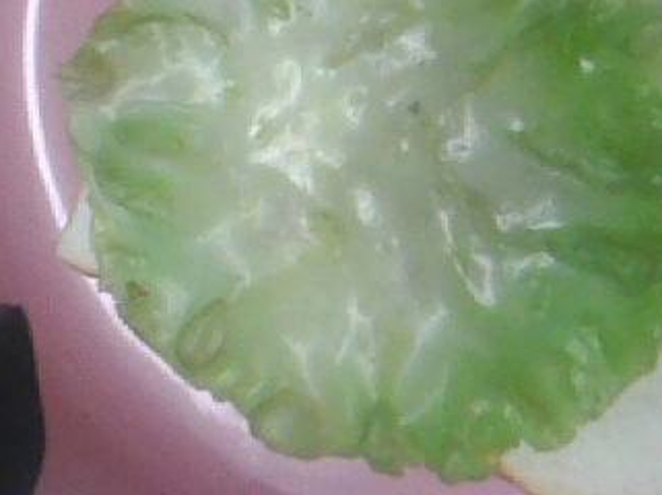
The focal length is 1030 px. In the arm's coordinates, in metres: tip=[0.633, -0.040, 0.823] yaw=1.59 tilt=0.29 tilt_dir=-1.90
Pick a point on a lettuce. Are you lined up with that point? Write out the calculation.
Lettuce: pixel (394, 143)
Going straight down, the gripper lands at: (473, 205)
Gap right in the image ≈ -0.014 m
Gap up in the image ≈ 0.009 m
Image right, in the arm's axes = (cos(yaw), sin(yaw)) = (cos(1.59), sin(1.59)) = (-0.019, 1.000)
Image up, in the arm's axes = (-sin(yaw), cos(yaw)) = (-1.000, -0.019)
Move = gap right * image right + gap up * image up = -0.014 * (-0.019, 1.000) + 0.009 * (-1.000, -0.019) = (-0.009, -0.014) m
New position = tip + move = (0.633, -0.040) + (-0.009, -0.014) = (0.624, -0.054) m
Distance to move = sqrt((-0.009)^2 + (-0.014)^2) = 0.017 m
Lined up (within 0.02 m)? 0.017 < 0.02, so yes
